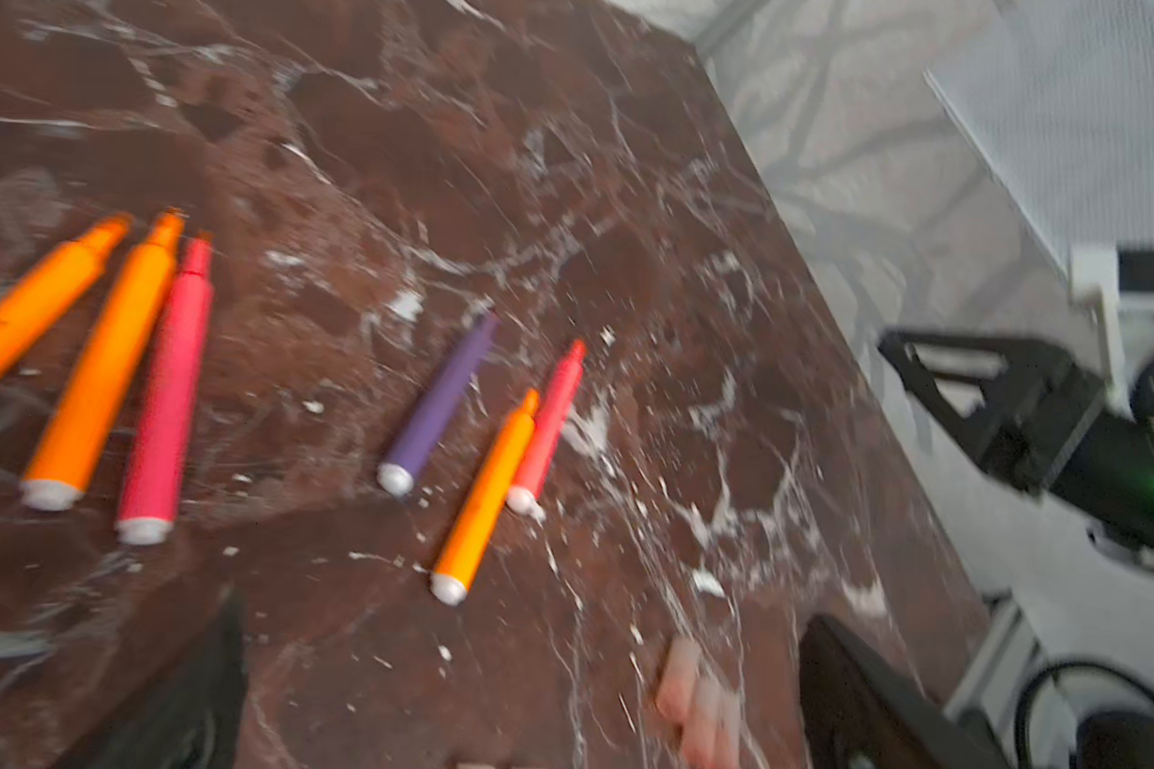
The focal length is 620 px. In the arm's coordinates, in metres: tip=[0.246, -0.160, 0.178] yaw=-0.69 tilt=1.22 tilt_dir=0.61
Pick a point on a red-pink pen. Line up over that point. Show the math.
Red-pink pen: at (163, 433)
Where the gripper would land: (203, 745)
Gap right in the image ≈ -0.044 m
Gap up in the image ≈ 0.084 m
Image right, in the arm's axes = (cos(yaw), sin(yaw)) = (cos(-0.69), sin(-0.69)) = (0.771, -0.637)
Image up, in the arm's axes = (-sin(yaw), cos(yaw)) = (0.637, 0.771)
Move = gap right × image right + gap up × image up = -0.044 × (0.771, -0.637) + 0.084 × (0.637, 0.771) = (0.020, 0.093) m
Target = tip + move = (0.246, -0.160) + (0.020, 0.093) = (0.266, -0.067) m
Distance to move = √(0.020² + 0.093²) = 0.095 m
Lined up before the move (within 0.02 m)? 0.095 ≥ 0.02, so no
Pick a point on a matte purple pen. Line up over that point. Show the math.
Matte purple pen: at (419, 437)
Where the gripper would land: (203, 745)
Gap right in the image ≈ 0.058 m
Gap up in the image ≈ 0.113 m
Image right, in the arm's axes = (cos(yaw), sin(yaw)) = (cos(-0.69), sin(-0.69)) = (0.771, -0.637)
Image up, in the arm's axes = (-sin(yaw), cos(yaw)) = (0.637, 0.771)
Move = gap right × image right + gap up × image up = 0.058 × (0.771, -0.637) + 0.113 × (0.637, 0.771) = (0.117, 0.050) m
Target = tip + move = (0.246, -0.160) + (0.117, 0.050) = (0.363, -0.110) m
Distance to move = √(0.117² + 0.050²) = 0.127 m
Lined up before the move (within 0.02 m)? 0.127 ≥ 0.02, so no
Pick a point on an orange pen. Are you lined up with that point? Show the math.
Orange pen: at (59, 472)
Where the gripper would land: (203, 745)
Gap right in the image ≈ -0.068 m
Gap up in the image ≈ 0.065 m
Image right, in the arm's axes = (cos(yaw), sin(yaw)) = (cos(-0.69), sin(-0.69)) = (0.771, -0.637)
Image up, in the arm's axes = (-sin(yaw), cos(yaw)) = (0.637, 0.771)
Move = gap right × image right + gap up × image up = -0.068 × (0.771, -0.637) + 0.065 × (0.637, 0.771) = (-0.011, 0.093) m
Target = tip + move = (0.246, -0.160) + (-0.011, 0.093) = (0.235, -0.067) m
Distance to move = √((-0.011)² + 0.093²) = 0.094 m
Lined up (within 0.02 m)? 0.094 ≥ 0.02, so no
